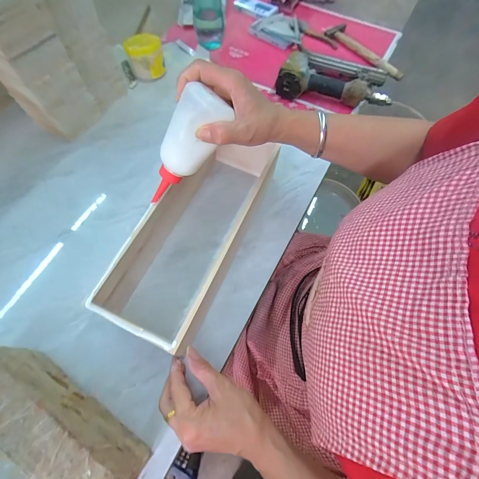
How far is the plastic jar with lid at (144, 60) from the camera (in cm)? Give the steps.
Edge pixels: (139, 33), (152, 80)
Actual size across the view ≈ 10.7 cm
Size in pixels = √((152 − 139)² + (80 − 33)²) = 49 px
Focal length ≈ 260 px
Depth = focal length × actual size ÷ size in pixels = 260 × 10.7 ÷ 49 = 56.8 cm
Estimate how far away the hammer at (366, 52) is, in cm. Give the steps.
Edge pixels: (327, 28), (403, 76)
Actual size across the view ≈ 23.0 cm
Size in pixels = √((403 − 327)² + (76 − 28)²) = 90 px
Depth = focal length × actual size ÷ size in pixels = 260 × 23.0 ÷ 90 = 66.4 cm
